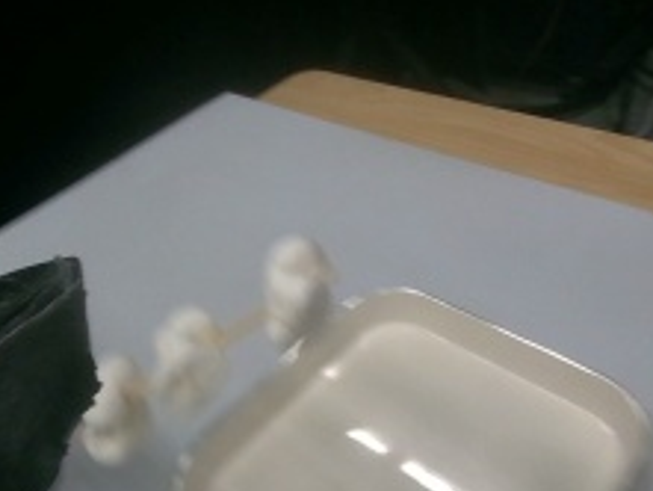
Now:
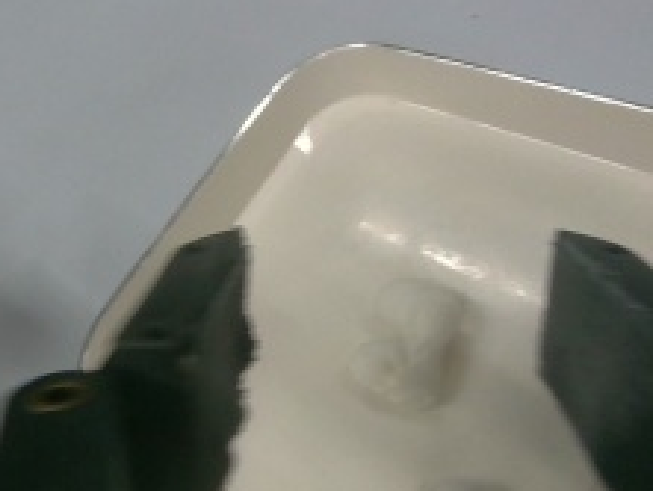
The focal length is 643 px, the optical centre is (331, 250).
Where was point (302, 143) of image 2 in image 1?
[357, 347]
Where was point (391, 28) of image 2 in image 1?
[428, 280]
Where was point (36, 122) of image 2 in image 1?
[153, 290]
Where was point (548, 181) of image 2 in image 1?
[521, 405]
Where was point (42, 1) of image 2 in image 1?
[169, 202]
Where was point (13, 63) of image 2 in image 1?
[139, 242]
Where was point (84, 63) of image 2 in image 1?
[196, 255]
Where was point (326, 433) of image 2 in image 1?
out of view
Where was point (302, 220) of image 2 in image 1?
[349, 400]
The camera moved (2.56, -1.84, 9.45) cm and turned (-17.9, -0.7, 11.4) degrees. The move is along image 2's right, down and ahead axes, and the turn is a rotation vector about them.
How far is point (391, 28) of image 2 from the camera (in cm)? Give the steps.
Match in image 1: (428, 280)
Lens distortion: small
Without the rotation = (428, 280) rotated by (17.9, 0.7, -11.4) degrees = (424, 54)
Parallax in x = 424 - 391 = 33 px
Pixels from centre = 424 - 331 = 93 px
Depth = (focal length × move right - pixels from centre × move ahead) / parallax = (643 × 2.56 - 93 × 9.45) / 33 = (1646.08 - 878.85) / 33 = 767.23 / 33 = 23.2 cm
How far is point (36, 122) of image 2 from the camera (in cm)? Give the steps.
Match in image 1: (153, 290)
Lens distortion: small
Without the rotation = (153, 290) rotated by (17.9, 0.7, -11.4) degrees = (149, 122)
Parallax in x = 149 - 36 = 113 px
Pixels from centre = 149 - 331 = -182 px
Depth = (focal length × move right - pixels from centre × move ahead) / parallax = (643 × 2.56 - (-182) × 9.45) / 113 = (1646.08 - (-1719.9)) / 113 = 3365.98 / 113 = 29.8 cm
